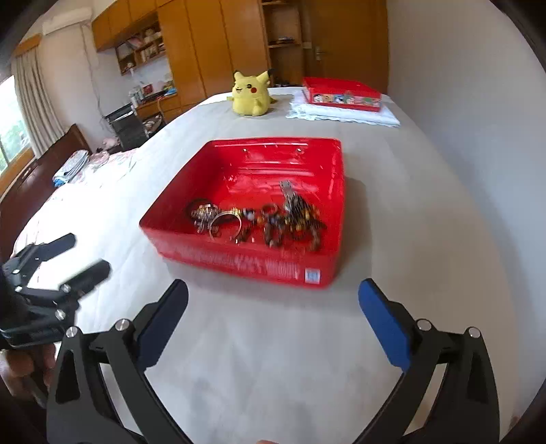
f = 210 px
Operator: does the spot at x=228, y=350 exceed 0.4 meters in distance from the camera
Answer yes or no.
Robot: No.
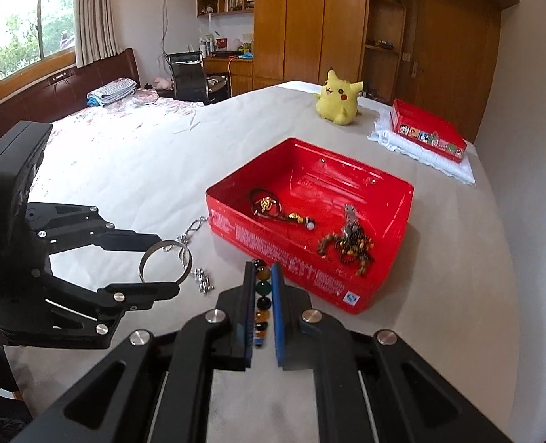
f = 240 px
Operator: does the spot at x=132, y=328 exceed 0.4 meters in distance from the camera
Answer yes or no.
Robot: No.
